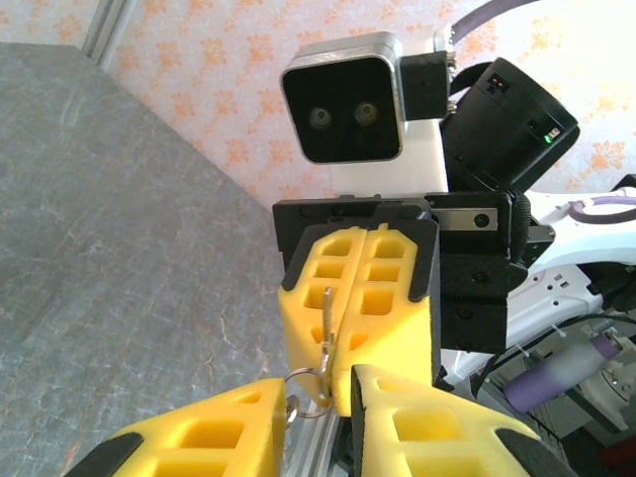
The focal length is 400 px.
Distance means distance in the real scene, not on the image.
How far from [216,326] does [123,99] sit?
49.2 centimetres

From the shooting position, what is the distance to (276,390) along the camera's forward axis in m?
0.081

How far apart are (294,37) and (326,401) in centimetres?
70.6

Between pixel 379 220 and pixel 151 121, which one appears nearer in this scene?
pixel 379 220

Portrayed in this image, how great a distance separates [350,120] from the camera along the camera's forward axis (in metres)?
0.150

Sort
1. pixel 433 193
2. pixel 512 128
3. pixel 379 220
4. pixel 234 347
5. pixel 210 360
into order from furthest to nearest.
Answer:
1. pixel 234 347
2. pixel 210 360
3. pixel 512 128
4. pixel 433 193
5. pixel 379 220

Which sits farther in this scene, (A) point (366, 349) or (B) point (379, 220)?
(B) point (379, 220)

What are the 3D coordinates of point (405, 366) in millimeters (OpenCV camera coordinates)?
(26, 38, 118)

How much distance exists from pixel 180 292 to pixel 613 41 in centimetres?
71.9

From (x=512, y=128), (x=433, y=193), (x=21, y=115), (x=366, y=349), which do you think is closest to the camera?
(x=366, y=349)

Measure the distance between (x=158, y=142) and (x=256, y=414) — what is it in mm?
719

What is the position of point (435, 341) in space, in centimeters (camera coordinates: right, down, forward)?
(3.8, 3.4, 13.0)

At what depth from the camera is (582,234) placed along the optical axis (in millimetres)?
314

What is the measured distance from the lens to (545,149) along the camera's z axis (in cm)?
21.1

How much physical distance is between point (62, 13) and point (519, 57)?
0.774 meters

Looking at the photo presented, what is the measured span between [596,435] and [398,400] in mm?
3847

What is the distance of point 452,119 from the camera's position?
225 mm

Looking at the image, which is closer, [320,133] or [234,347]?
[320,133]

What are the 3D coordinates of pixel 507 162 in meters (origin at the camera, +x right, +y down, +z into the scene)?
(0.102, -0.041, 0.214)

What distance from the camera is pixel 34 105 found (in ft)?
1.855

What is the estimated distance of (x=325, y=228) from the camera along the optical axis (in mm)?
158

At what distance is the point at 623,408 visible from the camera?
1177 millimetres

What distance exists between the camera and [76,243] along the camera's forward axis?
1.493 feet
